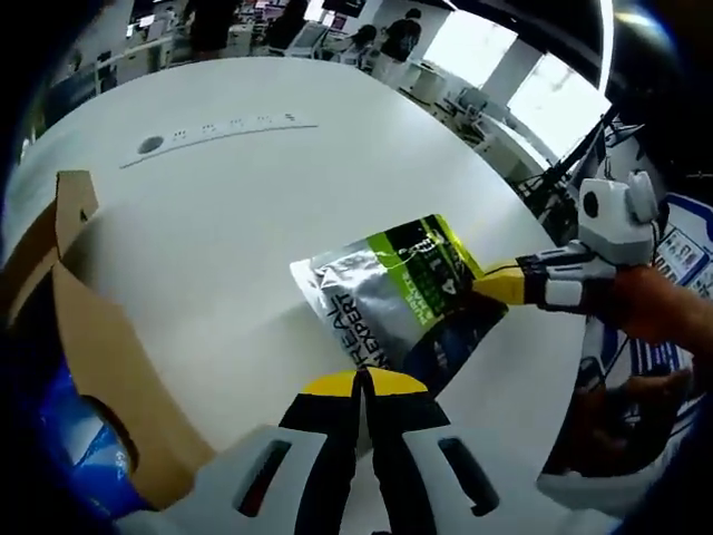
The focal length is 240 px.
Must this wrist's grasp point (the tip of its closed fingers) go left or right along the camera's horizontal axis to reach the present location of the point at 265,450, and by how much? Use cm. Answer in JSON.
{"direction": "left", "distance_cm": 2.5}

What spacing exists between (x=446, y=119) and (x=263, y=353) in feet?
15.19

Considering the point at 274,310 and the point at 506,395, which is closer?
the point at 274,310

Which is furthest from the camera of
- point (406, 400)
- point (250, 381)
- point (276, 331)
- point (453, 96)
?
point (453, 96)

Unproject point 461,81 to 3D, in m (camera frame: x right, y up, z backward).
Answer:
(1.942, 3.706, -3.357)

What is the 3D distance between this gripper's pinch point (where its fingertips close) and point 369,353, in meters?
0.009

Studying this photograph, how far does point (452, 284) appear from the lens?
0.600 feet

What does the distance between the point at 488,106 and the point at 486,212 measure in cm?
407.6

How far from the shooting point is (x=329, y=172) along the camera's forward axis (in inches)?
9.95

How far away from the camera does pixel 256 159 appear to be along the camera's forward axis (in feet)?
0.74

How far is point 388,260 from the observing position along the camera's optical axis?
0.16 metres

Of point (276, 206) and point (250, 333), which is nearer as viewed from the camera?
point (250, 333)

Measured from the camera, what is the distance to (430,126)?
1.654 feet

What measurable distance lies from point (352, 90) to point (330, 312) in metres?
0.58

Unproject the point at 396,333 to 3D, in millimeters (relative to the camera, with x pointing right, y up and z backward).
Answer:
(19, -42, -143)

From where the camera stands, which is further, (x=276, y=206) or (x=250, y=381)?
(x=276, y=206)

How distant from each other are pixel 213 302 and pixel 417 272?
149mm

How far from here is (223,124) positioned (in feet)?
0.79

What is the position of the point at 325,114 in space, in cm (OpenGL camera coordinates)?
(-6.8, 26.1, -34.1)

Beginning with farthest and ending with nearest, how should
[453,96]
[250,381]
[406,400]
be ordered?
[453,96]
[250,381]
[406,400]

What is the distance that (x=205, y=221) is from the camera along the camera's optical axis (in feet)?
0.54

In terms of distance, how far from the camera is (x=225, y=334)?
131 millimetres

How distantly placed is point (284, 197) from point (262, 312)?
115mm

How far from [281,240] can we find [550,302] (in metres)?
0.23

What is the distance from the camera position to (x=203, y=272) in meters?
0.14

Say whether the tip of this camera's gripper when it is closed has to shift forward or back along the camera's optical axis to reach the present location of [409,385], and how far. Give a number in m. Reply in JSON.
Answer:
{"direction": "back", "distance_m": 0.038}

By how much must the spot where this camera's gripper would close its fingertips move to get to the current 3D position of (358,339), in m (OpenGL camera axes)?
(-0.002, 0.008, -0.008)
